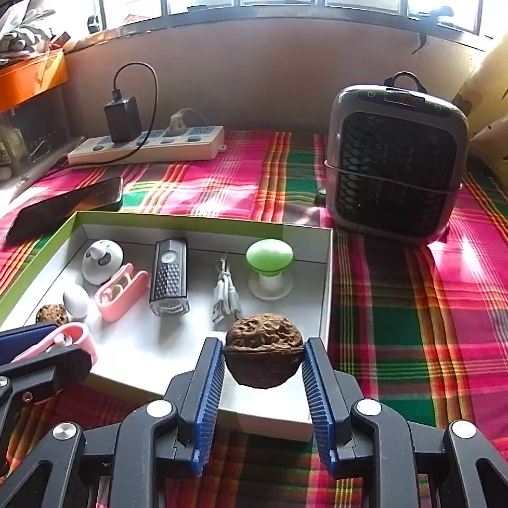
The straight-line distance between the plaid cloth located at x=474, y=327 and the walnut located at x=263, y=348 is 191mm.
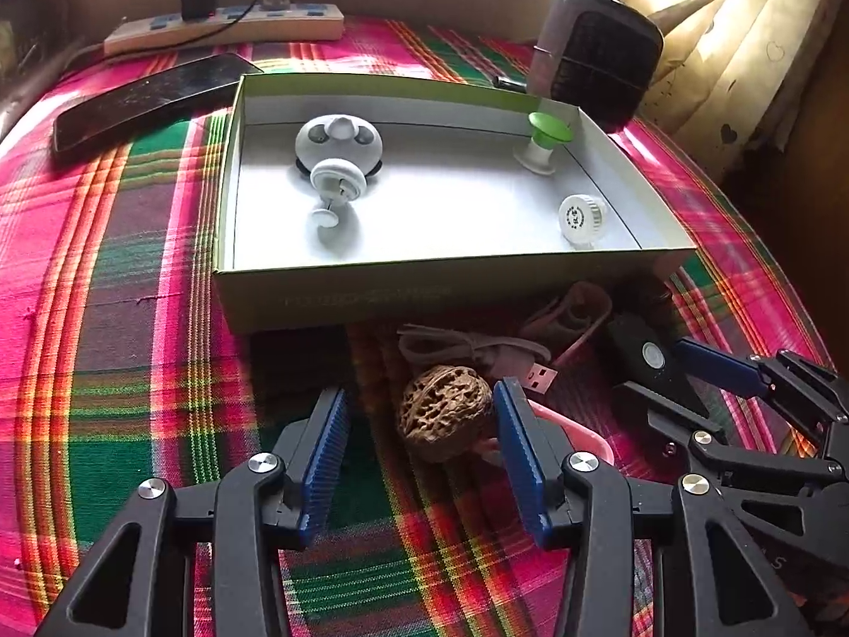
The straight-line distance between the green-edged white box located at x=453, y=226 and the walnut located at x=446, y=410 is 106mm.
